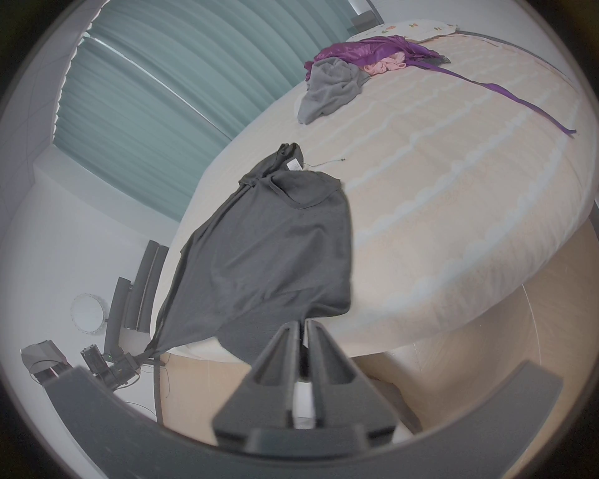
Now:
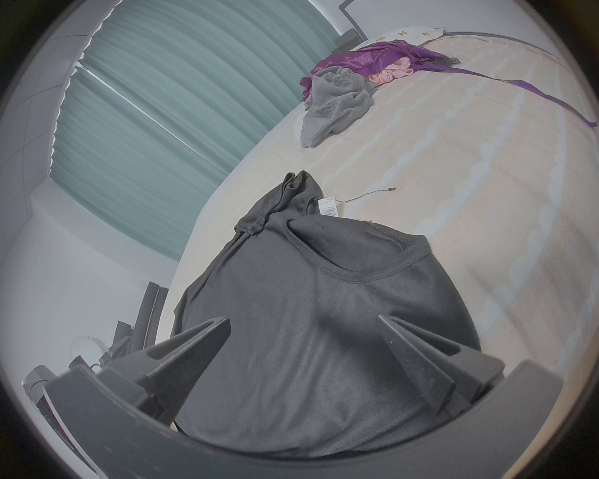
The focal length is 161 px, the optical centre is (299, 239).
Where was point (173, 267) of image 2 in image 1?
[174, 226]
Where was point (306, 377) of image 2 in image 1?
[272, 264]
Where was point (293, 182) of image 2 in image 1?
[285, 151]
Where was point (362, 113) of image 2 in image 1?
[348, 100]
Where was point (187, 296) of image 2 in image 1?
[193, 238]
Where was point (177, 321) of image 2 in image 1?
[183, 259]
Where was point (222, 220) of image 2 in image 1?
[227, 178]
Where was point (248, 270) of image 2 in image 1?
[246, 211]
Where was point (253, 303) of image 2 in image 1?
[247, 230]
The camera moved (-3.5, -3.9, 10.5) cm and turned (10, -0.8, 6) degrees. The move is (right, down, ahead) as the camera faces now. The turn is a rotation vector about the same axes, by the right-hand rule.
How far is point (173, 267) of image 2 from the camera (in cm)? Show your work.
Match in image 1: (174, 226)
Lens distortion: too large to triangulate
Depth by eye ≈ 200.6 cm
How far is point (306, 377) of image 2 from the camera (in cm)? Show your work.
Match in image 1: (272, 264)
Lens distortion: too large to triangulate
Depth by eye ≈ 11.3 cm
